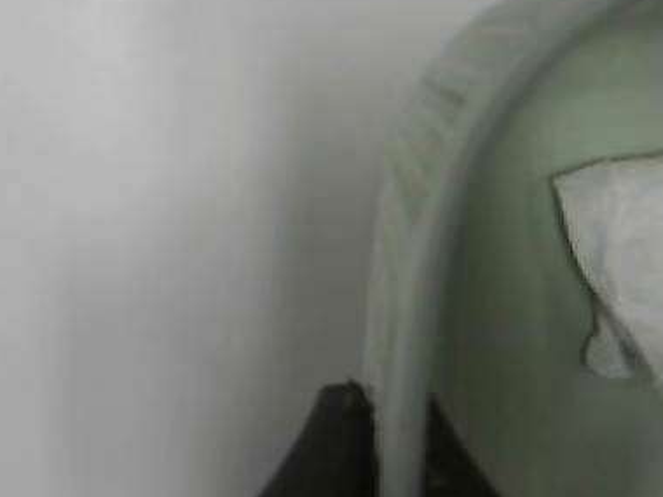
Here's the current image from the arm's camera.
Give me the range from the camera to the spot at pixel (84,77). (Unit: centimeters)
~18 centimeters
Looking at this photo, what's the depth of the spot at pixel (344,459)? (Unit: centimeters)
~10 centimeters
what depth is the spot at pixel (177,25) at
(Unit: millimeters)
~183 millimeters
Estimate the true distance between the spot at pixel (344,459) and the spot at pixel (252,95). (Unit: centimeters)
~11 centimeters
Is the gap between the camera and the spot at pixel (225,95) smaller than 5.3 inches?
no
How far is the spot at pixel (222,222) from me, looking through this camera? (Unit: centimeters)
~19 centimeters
